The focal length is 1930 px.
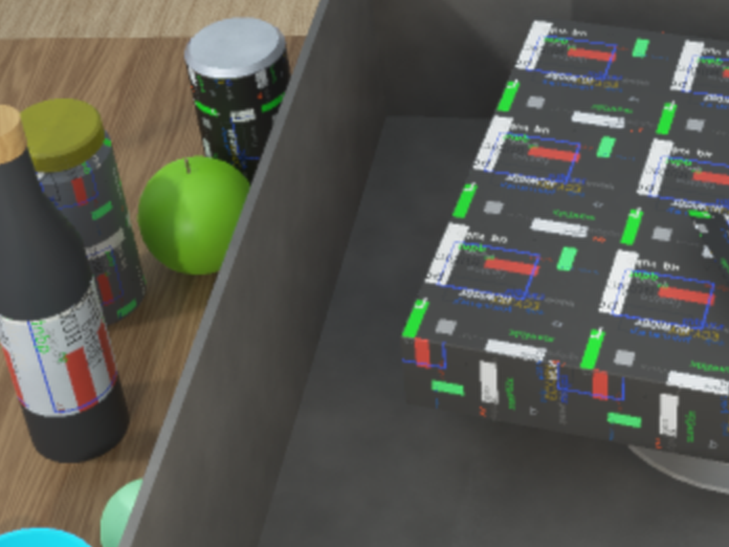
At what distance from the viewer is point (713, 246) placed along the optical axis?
3.371 ft

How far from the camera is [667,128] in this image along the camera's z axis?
1131mm

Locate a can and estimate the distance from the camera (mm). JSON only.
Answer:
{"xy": [237, 89], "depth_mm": 1234}

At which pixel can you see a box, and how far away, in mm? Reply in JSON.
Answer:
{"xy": [612, 242], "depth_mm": 1066}

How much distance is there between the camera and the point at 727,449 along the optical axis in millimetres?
1008

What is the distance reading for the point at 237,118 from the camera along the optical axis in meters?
1.249

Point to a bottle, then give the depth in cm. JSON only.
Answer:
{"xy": [42, 300], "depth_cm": 107.0}

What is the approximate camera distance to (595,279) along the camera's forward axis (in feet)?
3.431

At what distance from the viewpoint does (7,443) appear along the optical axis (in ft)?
3.848

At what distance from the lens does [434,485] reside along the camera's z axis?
1.105 meters

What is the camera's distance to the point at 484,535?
3.519ft
